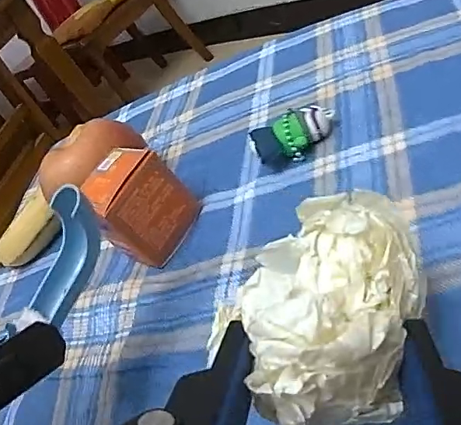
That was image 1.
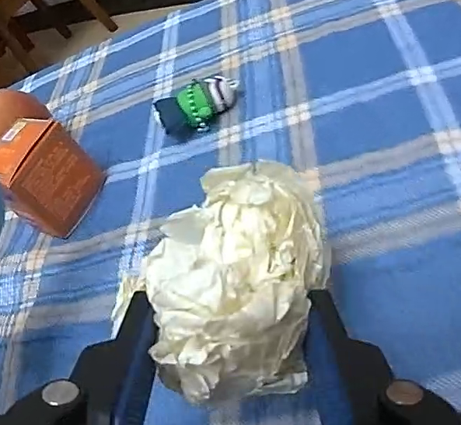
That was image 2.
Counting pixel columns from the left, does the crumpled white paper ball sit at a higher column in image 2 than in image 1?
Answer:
no
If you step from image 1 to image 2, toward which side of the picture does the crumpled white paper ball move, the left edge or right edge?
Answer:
left edge
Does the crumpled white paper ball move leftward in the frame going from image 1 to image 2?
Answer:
yes
